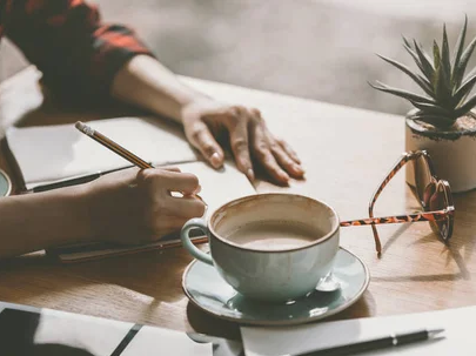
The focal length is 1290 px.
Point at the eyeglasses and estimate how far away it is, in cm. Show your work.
Position in the image: (424, 195)
Endpoints: (341, 226), (448, 183)
Size in pixels = sqrt((448 - 341)^2 + (226 - 183)^2) = 115 px
True size ≈ 10.4 cm
Distance = focal length * true size / size in pixels = 1290 * 10.4 / 115 = 116.7 cm
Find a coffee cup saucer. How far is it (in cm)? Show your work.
Position in the image: (267, 311)
Endpoints: (189, 297), (366, 288)
Size in pixels = sqrt((366 - 189)^2 + (297 - 288)^2) = 177 px
True size ≈ 14.4 cm
Distance = focal length * true size / size in pixels = 1290 * 14.4 / 177 = 104.9 cm
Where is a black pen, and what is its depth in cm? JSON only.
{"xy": [356, 348], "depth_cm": 96.9}
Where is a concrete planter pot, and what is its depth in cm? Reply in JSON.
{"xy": [453, 150], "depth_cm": 120.1}
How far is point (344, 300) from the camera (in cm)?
103.8
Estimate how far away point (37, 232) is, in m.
1.15
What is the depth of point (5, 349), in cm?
101.2
